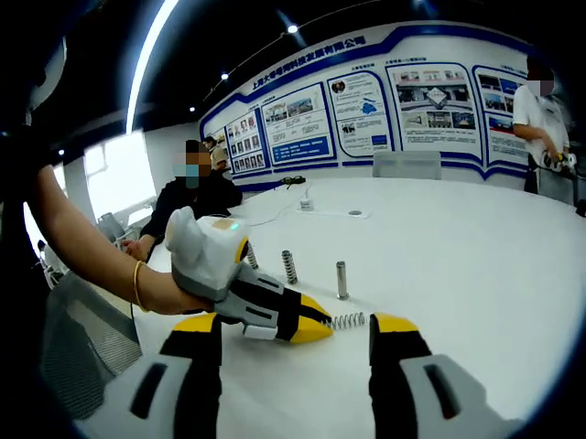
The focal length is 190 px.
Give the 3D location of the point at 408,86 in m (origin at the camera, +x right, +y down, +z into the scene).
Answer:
(1.177, -1.468, 1.355)

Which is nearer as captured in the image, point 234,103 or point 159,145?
point 234,103

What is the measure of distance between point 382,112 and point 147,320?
2375 millimetres

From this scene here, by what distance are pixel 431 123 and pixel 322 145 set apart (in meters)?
1.42

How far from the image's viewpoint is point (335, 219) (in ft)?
1.76

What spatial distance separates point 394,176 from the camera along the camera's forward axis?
996 mm

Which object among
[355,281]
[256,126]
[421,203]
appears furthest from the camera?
[256,126]

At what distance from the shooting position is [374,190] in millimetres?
753

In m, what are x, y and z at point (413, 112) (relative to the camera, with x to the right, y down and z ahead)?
(1.223, -1.197, 1.476)

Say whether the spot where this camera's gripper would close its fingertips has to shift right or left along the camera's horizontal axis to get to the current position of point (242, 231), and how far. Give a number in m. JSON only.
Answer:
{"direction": "left", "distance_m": 0.054}

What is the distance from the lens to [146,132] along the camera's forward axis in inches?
122.69

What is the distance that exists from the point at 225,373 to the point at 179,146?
17.069 ft

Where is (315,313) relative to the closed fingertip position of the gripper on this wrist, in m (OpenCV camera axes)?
(0.019, 0.041, 0.086)

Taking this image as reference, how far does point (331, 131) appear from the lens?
2195mm

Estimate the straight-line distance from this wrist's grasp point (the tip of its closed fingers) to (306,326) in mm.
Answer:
72

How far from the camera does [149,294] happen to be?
0.15 metres

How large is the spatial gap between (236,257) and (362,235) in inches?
12.52

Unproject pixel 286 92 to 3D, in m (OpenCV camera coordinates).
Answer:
(-0.149, -1.943, 2.312)

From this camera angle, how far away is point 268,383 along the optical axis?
14.6cm

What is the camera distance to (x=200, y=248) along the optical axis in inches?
5.80

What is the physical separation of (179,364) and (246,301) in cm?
11.1

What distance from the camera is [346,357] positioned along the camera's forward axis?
163mm

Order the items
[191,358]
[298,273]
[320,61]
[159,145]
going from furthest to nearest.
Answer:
1. [159,145]
2. [320,61]
3. [298,273]
4. [191,358]

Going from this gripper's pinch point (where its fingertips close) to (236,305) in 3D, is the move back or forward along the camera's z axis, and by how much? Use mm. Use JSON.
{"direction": "forward", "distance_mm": 48}

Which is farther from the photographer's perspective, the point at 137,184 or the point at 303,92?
the point at 137,184

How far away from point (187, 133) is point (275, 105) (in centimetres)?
295.4

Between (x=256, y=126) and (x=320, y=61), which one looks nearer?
(x=320, y=61)
